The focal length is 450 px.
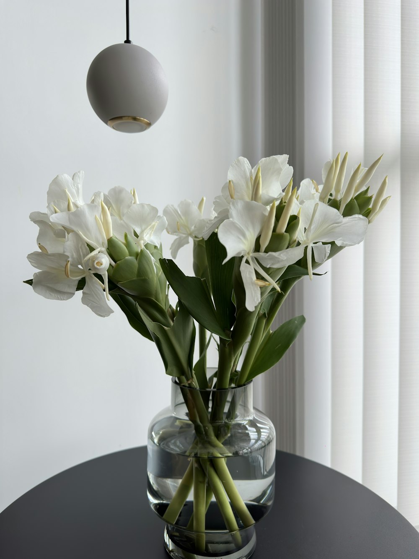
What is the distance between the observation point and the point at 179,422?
61 cm

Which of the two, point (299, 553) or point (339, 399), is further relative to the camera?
point (339, 399)

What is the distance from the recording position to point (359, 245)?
45.7 inches

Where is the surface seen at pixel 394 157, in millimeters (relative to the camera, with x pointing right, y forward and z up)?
(454, 1115, 300)

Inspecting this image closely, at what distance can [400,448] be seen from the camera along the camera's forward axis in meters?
1.12

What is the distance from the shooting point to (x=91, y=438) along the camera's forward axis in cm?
128

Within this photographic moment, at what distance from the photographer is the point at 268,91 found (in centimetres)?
138

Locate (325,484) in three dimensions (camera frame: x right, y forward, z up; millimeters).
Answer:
(216, 845, -382)

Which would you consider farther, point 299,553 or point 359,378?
point 359,378

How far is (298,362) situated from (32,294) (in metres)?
0.74

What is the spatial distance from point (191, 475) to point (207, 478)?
0.9 inches

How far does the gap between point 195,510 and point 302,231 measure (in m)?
0.38

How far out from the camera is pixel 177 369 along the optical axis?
58 cm

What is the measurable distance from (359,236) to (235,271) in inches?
5.2

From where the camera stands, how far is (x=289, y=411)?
1.34 meters

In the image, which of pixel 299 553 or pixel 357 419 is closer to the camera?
pixel 299 553

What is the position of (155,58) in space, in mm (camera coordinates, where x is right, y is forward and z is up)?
(-90, 750, 365)

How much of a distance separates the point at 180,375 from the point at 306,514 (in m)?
0.36

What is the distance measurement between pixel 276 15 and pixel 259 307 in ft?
3.78

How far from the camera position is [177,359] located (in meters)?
0.58

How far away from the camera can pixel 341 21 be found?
114 cm
